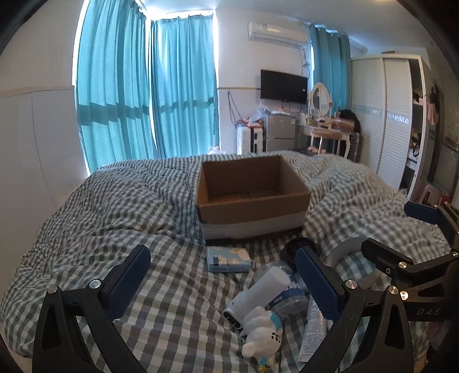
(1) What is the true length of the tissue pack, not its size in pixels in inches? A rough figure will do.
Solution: 3 inches.
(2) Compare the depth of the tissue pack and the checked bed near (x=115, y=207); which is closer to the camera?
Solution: The tissue pack.
